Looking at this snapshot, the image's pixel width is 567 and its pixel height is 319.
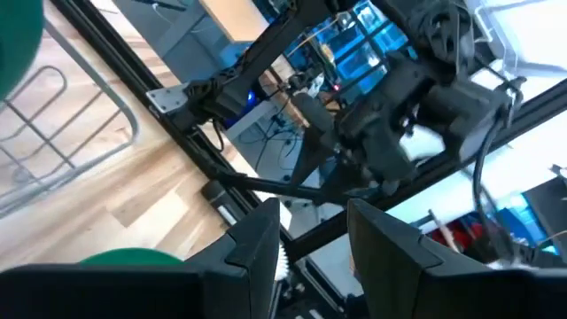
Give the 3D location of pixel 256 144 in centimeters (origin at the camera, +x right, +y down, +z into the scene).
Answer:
(-29.3, -17.1, 282.9)

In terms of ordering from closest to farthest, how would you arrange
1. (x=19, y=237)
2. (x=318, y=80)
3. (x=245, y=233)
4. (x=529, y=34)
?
(x=245, y=233)
(x=19, y=237)
(x=318, y=80)
(x=529, y=34)

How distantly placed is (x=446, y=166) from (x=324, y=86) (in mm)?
2471

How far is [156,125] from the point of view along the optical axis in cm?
55.7

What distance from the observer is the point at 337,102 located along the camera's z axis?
9.771ft

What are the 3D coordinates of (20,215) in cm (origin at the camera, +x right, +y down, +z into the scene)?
(-28.1, 5.7, 30.1)

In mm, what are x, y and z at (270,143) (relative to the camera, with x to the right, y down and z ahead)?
(-164, -200, 3012)

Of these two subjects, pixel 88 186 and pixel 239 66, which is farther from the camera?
pixel 239 66

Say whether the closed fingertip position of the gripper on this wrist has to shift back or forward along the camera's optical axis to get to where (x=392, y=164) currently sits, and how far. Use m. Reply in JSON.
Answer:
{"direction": "forward", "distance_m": 0.213}

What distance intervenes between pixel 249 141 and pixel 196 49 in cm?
116.6

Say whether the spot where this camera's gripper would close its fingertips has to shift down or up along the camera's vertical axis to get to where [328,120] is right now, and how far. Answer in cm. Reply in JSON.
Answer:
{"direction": "up", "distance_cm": 6.7}

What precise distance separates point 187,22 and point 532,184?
4.33 m

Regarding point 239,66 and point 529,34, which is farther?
point 529,34

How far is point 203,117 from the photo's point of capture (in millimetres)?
556

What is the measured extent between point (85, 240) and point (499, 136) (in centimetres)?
62.3

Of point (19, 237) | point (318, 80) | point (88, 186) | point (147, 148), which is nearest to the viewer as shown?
point (19, 237)

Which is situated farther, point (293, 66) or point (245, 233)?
point (293, 66)

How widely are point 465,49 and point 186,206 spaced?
0.47 m

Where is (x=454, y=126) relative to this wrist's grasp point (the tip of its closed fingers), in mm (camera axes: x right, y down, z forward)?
(168, -57, 192)

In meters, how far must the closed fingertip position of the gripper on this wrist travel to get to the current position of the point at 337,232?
0.53

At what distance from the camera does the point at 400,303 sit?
66 millimetres

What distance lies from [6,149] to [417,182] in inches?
23.57

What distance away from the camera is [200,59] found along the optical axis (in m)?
2.91

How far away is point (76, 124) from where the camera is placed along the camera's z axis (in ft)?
1.39

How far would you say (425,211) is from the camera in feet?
12.44

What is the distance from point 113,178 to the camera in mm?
417

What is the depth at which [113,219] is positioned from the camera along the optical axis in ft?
1.25
